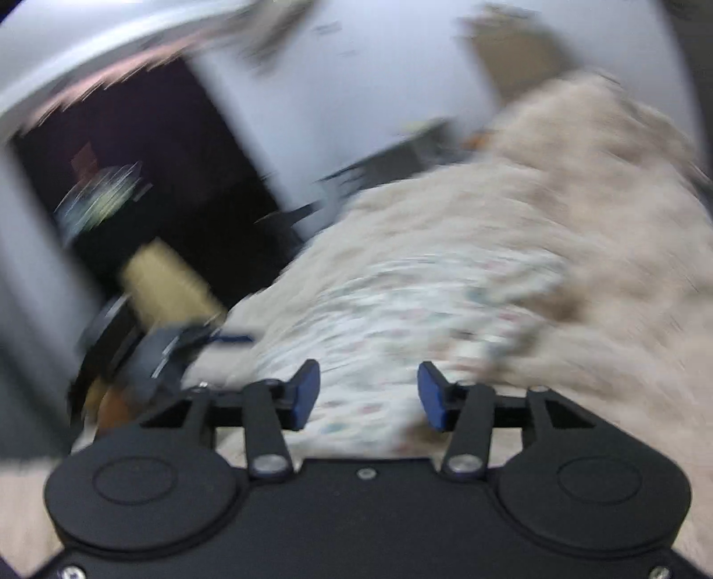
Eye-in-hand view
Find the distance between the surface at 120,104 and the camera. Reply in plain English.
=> Seen from the camera, the surface at 120,104 lies at a depth of 1.6m.
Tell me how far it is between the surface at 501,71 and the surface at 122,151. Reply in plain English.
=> The real-world distance between the surface at 501,71 and the surface at 122,151 is approximately 2.4m.
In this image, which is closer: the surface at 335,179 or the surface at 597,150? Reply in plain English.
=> Looking at the surface at 335,179 and the surface at 597,150, the camera sits closer to the surface at 597,150.
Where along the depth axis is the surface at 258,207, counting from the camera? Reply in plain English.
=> The z-distance from the camera to the surface at 258,207 is 2.4m.
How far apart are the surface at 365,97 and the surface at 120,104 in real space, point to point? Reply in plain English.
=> Going straight from the surface at 365,97 to the surface at 120,104 covers 1.9m.
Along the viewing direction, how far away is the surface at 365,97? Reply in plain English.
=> Along the camera's viewing axis, the surface at 365,97 is 2.2m out.
